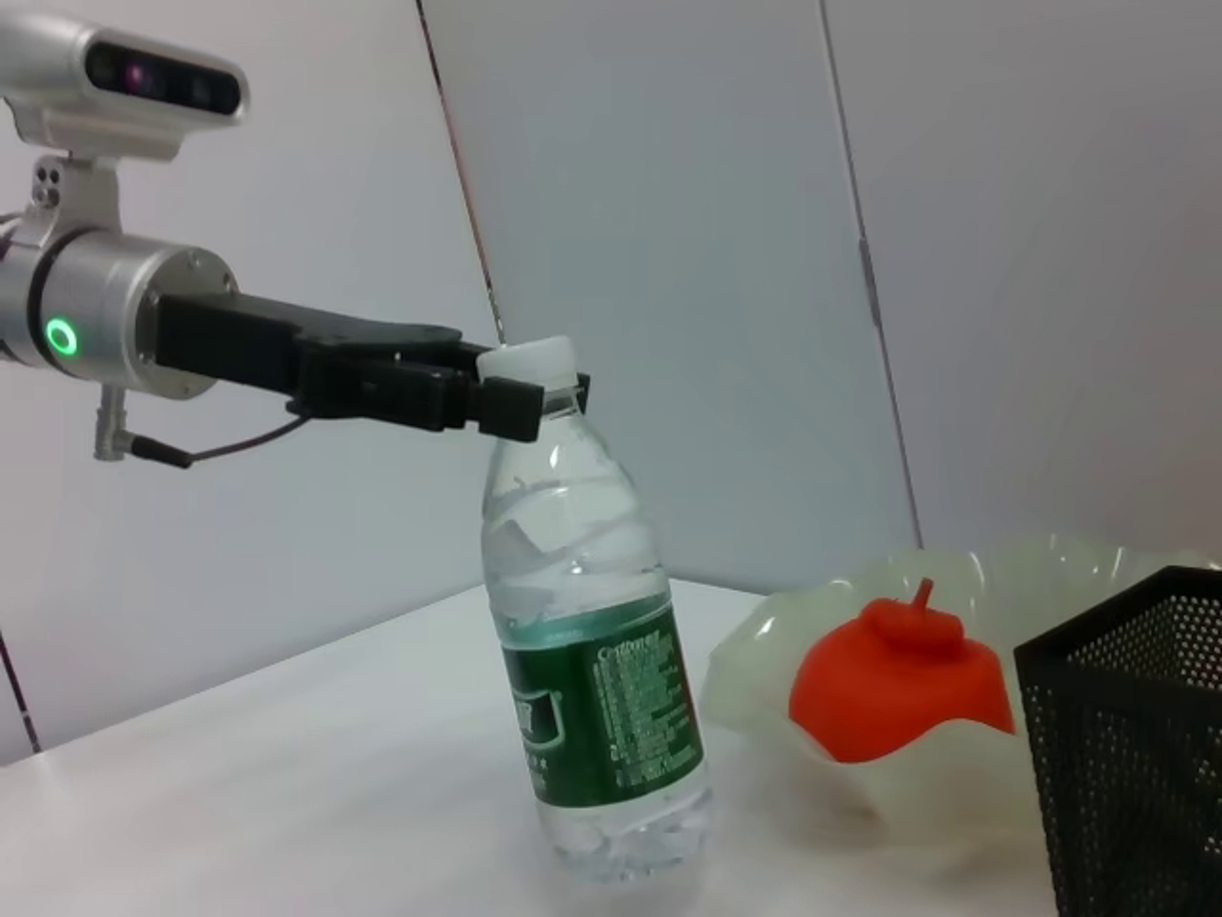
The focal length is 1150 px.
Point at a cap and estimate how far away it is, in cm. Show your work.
Position in the image: (545, 362)
Edge pixels: (478, 371), (575, 361)
Apparent size = √((575 − 478)² + (371 − 361)²) = 98 px
True size ≈ 3.5 cm
Depth = focal length × true size ÷ apparent size = 1150 × 3.5 ÷ 98 = 41.1 cm
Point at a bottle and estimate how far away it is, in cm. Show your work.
Position in the image: (579, 591)
Edge pixels: (521, 345), (644, 876)
Apparent size = √((644 − 521)² + (876 − 345)²) = 545 px
True size ≈ 20.0 cm
Depth = focal length × true size ÷ apparent size = 1150 × 20.0 ÷ 545 = 42.2 cm
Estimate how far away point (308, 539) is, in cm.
87.2
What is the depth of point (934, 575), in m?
0.55
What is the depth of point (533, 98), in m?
0.81
